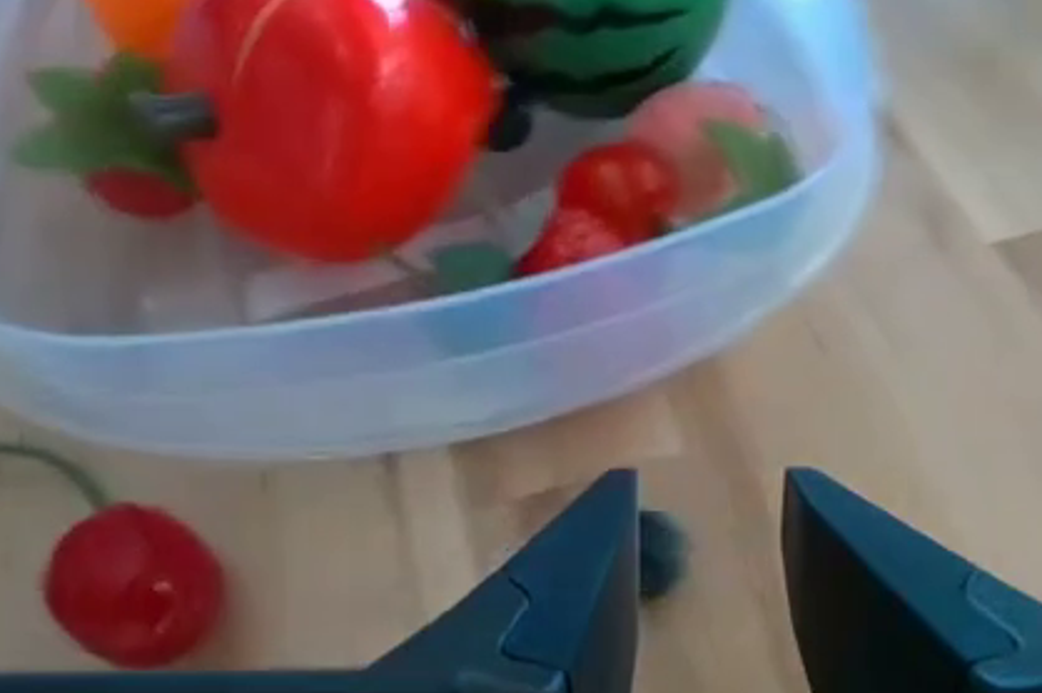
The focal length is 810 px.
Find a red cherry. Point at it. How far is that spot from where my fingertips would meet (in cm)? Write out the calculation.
Where the fingertips would meet: at (718, 504), depth ≈ 10.9 cm
Red cherry: at (133, 584), depth ≈ 12.2 cm
Ahead = object depth - fingertip depth = 12.2 - 10.9 = 1.3 cm
Right of the fingertips ≈ -8.7 cm
Down from the fingertips ≈ 1.5 cm
Total distance = √(ahead² + right² + down²) = √(1.3² + (-8.7)² + 1.5²) = 8.9 cm
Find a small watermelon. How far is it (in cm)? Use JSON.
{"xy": [584, 1], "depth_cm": 15.5}
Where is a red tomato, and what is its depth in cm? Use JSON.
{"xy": [332, 98], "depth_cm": 13.6}
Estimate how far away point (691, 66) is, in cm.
17.6
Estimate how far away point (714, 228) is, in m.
0.12
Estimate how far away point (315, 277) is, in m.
0.17
